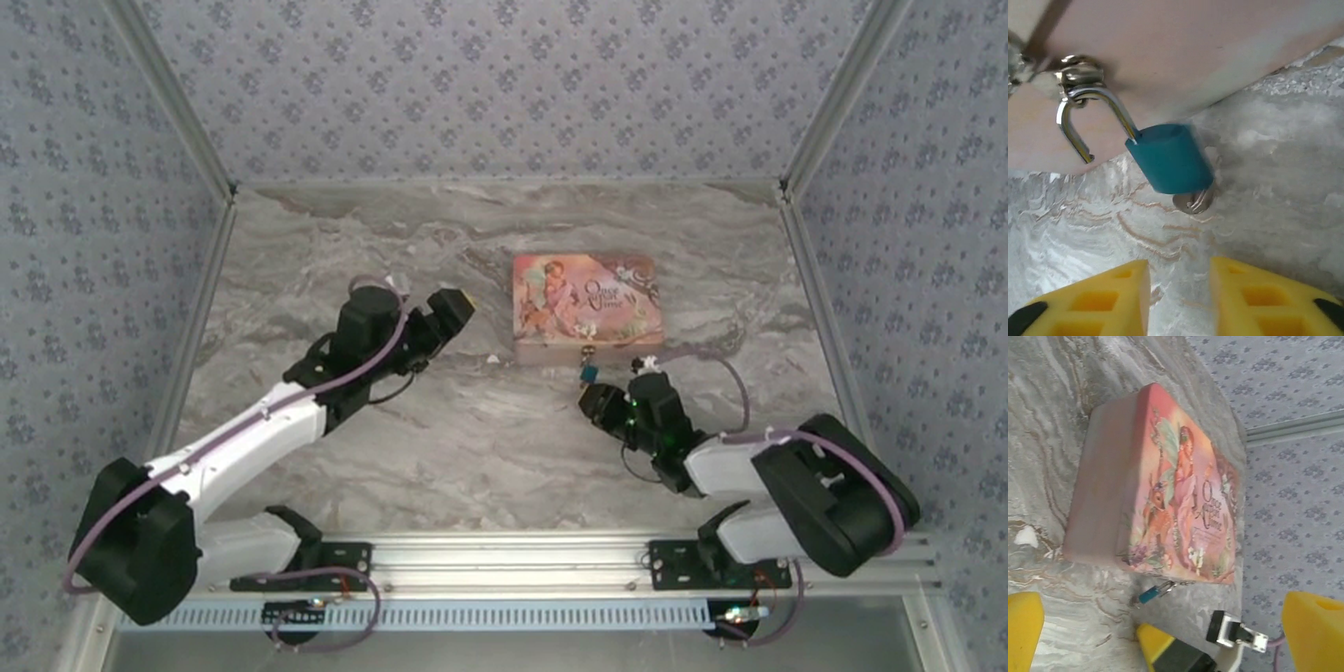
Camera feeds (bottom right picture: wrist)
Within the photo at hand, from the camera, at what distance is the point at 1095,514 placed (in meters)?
0.245

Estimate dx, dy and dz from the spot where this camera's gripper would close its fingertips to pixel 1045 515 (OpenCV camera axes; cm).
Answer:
(-11.5, -2.5, 15.2)

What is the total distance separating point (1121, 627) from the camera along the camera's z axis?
32.2 centimetres

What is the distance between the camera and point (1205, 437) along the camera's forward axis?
35.1cm

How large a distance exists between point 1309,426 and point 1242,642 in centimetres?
65.0

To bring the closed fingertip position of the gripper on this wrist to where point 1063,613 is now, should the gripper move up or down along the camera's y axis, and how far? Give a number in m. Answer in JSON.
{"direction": "down", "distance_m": 0.070}

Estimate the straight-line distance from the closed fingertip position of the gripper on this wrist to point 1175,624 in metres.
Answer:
0.364

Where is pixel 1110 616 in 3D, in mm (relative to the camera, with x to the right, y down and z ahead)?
(-75, 128, 308)

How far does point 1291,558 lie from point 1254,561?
0.303 feet

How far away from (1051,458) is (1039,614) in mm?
195

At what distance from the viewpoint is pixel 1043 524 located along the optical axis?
0.242 metres

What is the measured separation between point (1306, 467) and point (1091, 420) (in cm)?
65.6

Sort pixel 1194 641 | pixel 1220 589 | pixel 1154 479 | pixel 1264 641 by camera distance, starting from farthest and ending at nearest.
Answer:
pixel 1220 589
pixel 1194 641
pixel 1264 641
pixel 1154 479

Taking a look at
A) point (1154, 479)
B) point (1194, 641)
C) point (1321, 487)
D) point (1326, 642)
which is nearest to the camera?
point (1326, 642)

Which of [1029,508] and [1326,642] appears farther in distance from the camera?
[1029,508]

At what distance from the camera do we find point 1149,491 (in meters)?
0.242

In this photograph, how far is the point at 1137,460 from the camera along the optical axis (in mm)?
236

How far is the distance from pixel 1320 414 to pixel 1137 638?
0.724m

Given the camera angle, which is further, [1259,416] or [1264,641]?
[1259,416]

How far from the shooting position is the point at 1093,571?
291 mm

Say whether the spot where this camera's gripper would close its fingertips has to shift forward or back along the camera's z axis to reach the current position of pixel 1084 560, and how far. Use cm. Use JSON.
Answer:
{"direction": "forward", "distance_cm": 15.3}

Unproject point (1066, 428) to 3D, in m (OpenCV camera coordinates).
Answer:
(-0.111, -0.076, 0.270)

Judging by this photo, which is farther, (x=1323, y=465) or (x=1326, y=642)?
(x=1323, y=465)

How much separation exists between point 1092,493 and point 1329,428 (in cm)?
72.7

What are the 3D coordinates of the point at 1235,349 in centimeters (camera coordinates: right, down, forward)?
(12.1, -31.6, 56.8)

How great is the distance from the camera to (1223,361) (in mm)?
599

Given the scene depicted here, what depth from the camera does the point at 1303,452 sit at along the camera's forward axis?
2.587 feet
